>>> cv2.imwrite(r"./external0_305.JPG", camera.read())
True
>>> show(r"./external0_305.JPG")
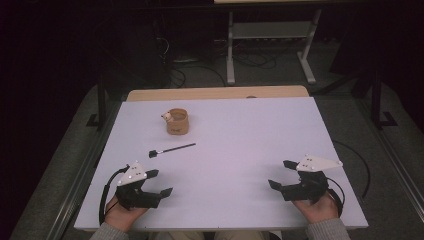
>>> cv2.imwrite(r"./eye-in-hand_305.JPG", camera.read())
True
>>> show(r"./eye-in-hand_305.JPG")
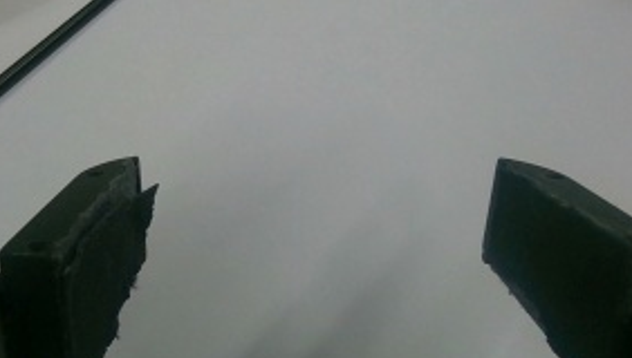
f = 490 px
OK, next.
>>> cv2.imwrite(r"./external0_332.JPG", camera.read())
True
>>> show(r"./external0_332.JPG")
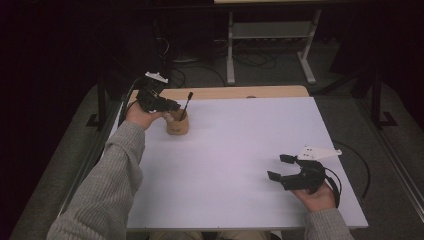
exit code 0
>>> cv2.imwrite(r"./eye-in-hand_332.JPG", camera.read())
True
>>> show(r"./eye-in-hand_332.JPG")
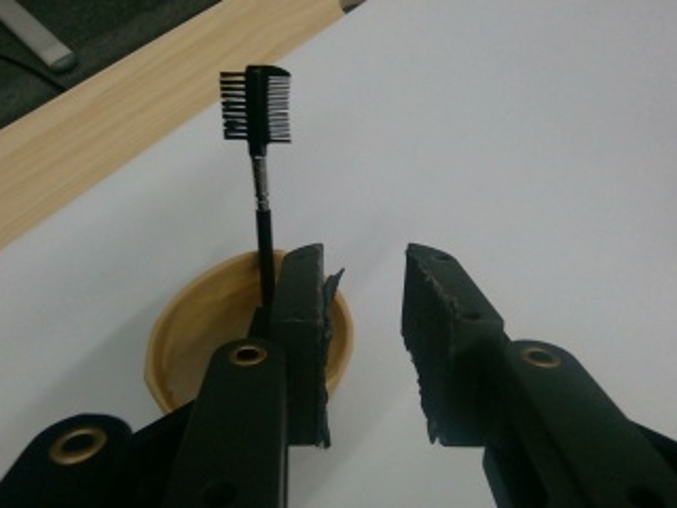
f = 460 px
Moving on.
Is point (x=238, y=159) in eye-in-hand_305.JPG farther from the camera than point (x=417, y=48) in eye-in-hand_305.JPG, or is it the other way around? Point (x=417, y=48) in eye-in-hand_305.JPG.
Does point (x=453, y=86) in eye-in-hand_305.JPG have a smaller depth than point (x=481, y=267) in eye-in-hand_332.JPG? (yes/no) Yes.
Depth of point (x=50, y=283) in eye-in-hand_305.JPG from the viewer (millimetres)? 63 mm.
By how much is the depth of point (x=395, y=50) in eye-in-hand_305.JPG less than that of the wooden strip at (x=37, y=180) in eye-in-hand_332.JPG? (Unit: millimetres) 69 mm.
